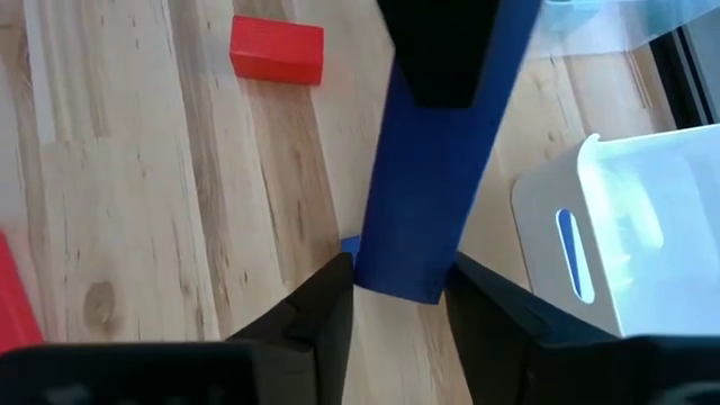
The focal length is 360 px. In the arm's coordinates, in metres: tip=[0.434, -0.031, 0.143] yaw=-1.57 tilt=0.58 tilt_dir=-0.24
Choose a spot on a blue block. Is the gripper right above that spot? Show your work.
Blue block: pixel (433, 169)
Going straight down, the gripper lands at: (401, 265)
Error right in the picture ≈ 0.000 m
Error up in the picture ≈ 0.021 m
Picture right, in the arm's axes = (cos(yaw), sin(yaw)) = (cos(-1.57), sin(-1.57)) = (0.001, -1.000)
Picture up, in the arm's axes = (-sin(yaw), cos(yaw)) = (1.000, 0.001)
Move = error right · picture right + error up · picture up = 0.000 · (0.001, -1.000) + 0.021 · (1.000, 0.001) = (0.021, 0.000) m
Target = tip + move = (0.434, -0.031) + (0.021, 0.000) = (0.455, -0.031) m
Distance to move = √(0.021² + 0.000²) = 0.021 m
Lined up (within 0.02 m)? 0.021 ≥ 0.02, so no
